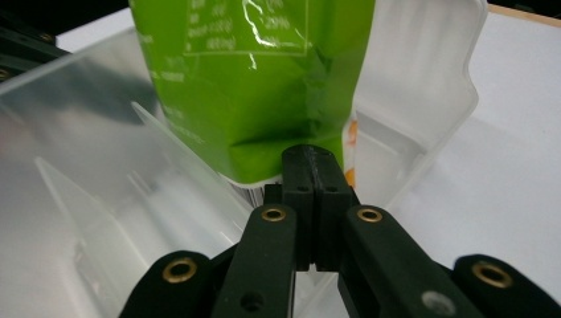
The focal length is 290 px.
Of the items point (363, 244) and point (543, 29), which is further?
point (543, 29)

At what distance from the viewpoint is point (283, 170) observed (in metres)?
0.089

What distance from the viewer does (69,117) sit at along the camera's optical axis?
13.6 cm

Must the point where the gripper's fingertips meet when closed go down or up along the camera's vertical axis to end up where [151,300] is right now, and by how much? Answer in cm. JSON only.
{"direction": "down", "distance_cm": 1.8}

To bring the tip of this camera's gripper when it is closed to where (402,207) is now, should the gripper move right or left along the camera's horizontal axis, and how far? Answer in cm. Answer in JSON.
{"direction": "right", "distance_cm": 6.4}

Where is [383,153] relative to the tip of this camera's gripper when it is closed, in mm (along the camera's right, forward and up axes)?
(61, 83, 10)

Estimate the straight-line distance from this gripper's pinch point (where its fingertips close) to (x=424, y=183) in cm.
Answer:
10.5

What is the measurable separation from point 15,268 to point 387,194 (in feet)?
0.705

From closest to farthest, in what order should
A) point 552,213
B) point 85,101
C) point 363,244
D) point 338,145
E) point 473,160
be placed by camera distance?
point 363,244 → point 338,145 → point 85,101 → point 552,213 → point 473,160

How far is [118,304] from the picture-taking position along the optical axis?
5.82 inches

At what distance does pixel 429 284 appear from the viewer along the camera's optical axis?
0.050 m

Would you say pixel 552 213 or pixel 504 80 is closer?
pixel 552 213

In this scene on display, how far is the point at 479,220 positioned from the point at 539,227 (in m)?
0.029

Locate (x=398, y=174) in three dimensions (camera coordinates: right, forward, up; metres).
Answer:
(0.076, 0.184, -0.010)

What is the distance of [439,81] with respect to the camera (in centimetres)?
16.7

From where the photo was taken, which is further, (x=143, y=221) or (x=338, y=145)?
(x=143, y=221)

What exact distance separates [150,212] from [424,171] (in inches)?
6.90

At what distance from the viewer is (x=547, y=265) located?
14.3 cm

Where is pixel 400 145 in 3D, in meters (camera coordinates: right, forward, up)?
(0.083, 0.198, 0.009)

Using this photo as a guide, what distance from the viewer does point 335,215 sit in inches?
3.06

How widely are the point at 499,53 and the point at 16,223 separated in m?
0.370

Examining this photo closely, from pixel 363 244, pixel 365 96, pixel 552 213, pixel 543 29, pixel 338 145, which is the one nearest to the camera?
pixel 363 244

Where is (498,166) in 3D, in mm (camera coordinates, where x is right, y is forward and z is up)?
(139, 182, -5)

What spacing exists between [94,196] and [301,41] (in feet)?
0.492

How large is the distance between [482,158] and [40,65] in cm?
27.6

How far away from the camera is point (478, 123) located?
0.674 ft

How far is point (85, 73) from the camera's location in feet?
0.434
